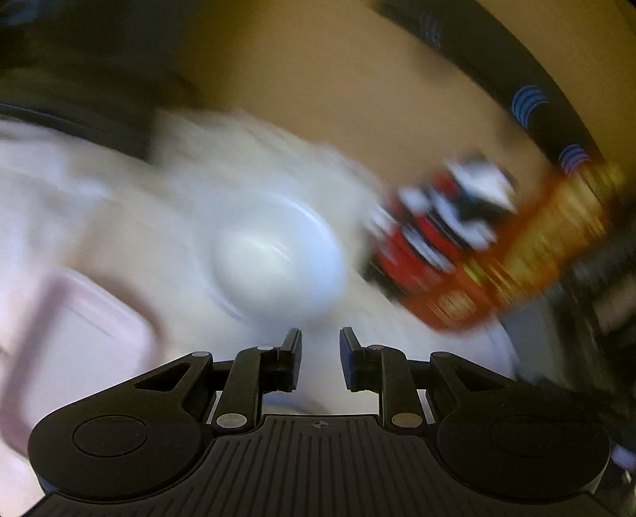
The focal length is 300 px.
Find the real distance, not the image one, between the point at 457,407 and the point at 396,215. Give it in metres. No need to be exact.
0.32
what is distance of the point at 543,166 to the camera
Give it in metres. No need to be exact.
0.36
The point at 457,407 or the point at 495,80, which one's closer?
point at 457,407
